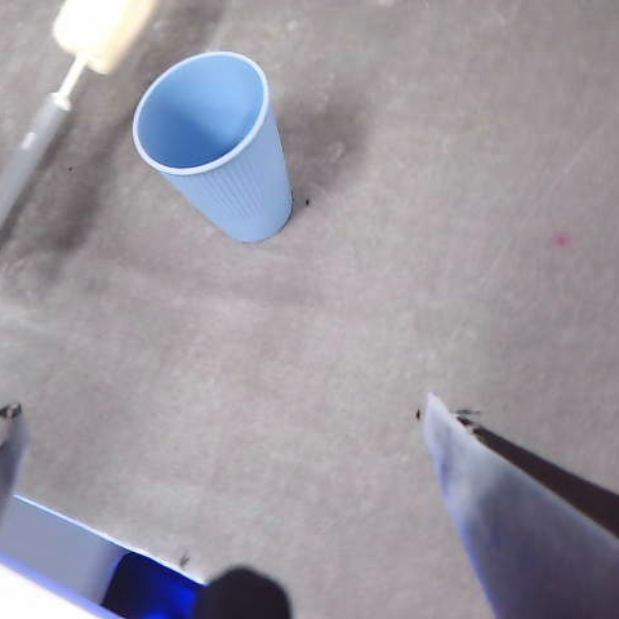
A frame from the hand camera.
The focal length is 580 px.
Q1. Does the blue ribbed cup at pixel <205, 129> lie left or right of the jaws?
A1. Left

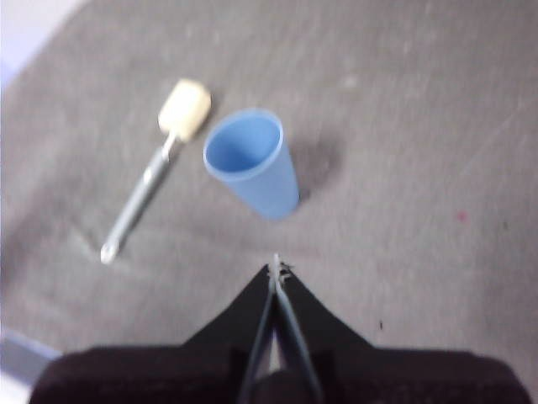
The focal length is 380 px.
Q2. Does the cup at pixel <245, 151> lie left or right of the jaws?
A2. Left

